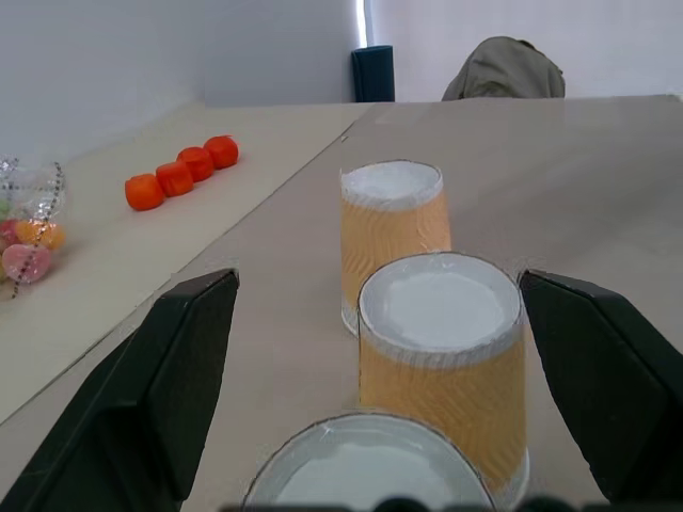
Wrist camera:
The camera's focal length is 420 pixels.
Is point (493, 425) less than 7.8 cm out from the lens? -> no
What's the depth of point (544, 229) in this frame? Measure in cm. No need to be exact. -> I'd estimate 31 cm.
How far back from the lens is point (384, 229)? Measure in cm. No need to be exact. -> 20 cm, roughly.
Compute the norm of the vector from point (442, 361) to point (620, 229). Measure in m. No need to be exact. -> roughly 0.25 m
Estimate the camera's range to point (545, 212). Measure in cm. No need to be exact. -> Maybe 33 cm.
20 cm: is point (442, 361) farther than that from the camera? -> no
